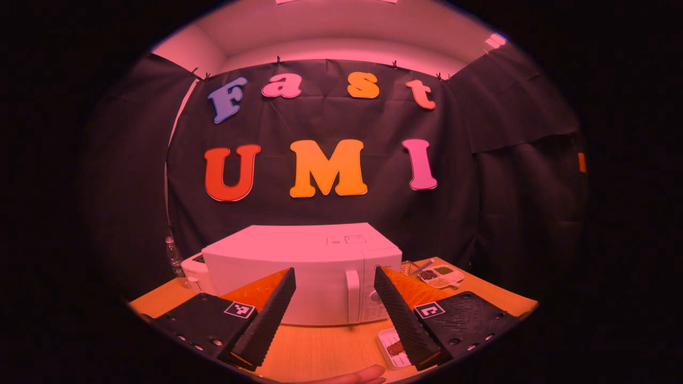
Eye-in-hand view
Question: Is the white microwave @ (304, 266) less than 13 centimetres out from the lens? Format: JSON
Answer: {"result": false}

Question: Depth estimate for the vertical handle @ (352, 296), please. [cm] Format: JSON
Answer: {"result_cm": 25.9}

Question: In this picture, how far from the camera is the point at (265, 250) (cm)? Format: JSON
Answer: {"result_cm": 29.0}

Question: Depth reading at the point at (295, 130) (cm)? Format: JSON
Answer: {"result_cm": 72.2}

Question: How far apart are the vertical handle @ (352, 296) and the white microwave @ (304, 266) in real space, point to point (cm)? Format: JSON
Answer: {"result_cm": 11.1}

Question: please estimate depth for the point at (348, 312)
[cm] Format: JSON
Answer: {"result_cm": 26.7}

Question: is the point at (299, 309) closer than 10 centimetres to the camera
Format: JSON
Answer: {"result": false}

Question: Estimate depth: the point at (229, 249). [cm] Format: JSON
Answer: {"result_cm": 26.9}

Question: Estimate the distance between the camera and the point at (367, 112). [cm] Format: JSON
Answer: {"result_cm": 76.4}

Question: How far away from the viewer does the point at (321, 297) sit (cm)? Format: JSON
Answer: {"result_cm": 26.2}

